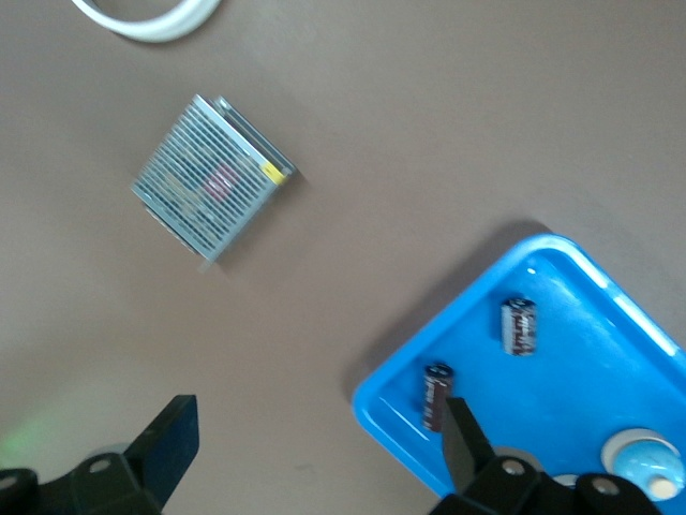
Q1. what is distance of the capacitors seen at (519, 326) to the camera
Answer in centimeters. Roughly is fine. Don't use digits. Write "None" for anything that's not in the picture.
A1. Thirty-seven centimetres.

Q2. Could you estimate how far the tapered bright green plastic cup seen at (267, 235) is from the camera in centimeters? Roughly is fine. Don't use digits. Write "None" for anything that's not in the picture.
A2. None

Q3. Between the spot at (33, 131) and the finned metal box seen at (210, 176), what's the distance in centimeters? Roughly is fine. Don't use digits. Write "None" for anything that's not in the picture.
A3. Twenty-one centimetres.

